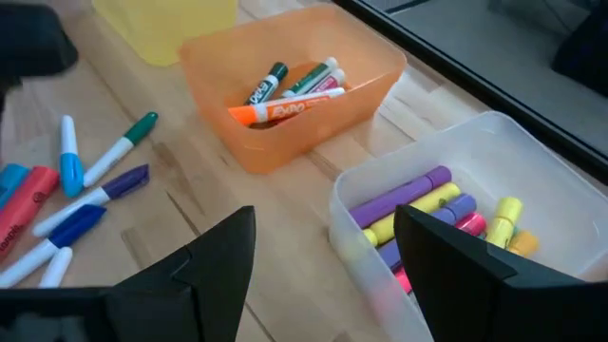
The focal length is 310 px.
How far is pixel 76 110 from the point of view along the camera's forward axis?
292 mm

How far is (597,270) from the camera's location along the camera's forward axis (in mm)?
262

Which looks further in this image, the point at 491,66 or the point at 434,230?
the point at 491,66

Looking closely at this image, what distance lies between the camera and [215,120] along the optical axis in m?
0.272

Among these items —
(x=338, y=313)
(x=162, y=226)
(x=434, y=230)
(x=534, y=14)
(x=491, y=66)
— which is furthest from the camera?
(x=534, y=14)

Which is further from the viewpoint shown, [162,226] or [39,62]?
[162,226]

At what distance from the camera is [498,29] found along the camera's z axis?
2.392 metres

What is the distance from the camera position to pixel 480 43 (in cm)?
223.6

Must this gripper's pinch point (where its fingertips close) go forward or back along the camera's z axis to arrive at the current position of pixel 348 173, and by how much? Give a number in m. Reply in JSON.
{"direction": "forward", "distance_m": 0.099}

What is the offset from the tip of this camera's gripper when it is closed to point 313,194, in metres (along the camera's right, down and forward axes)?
(0.000, 0.003, 0.164)

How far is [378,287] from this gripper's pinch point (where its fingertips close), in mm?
107

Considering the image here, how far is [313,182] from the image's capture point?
280 mm

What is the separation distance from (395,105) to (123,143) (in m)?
0.284

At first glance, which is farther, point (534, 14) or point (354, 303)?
point (534, 14)

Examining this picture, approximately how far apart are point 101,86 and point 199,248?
1.051 feet

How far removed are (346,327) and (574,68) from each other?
2.758 m

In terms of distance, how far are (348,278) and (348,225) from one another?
0.196ft

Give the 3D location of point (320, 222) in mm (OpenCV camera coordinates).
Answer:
(16, 44, 258)

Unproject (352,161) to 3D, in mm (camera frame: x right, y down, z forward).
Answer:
(50, -8, 301)

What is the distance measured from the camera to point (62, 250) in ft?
0.691

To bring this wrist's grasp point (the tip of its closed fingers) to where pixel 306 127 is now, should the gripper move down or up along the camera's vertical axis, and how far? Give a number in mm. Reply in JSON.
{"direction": "up", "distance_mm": 53}

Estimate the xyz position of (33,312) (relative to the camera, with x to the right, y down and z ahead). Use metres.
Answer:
(-0.031, 0.016, 0.035)

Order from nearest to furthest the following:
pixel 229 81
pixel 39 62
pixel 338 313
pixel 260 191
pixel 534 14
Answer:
1. pixel 39 62
2. pixel 338 313
3. pixel 260 191
4. pixel 229 81
5. pixel 534 14

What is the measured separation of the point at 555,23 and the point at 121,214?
350.3cm

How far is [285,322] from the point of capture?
21.0 cm

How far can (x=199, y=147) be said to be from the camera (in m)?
0.286

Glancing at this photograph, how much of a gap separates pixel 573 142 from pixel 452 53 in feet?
6.840
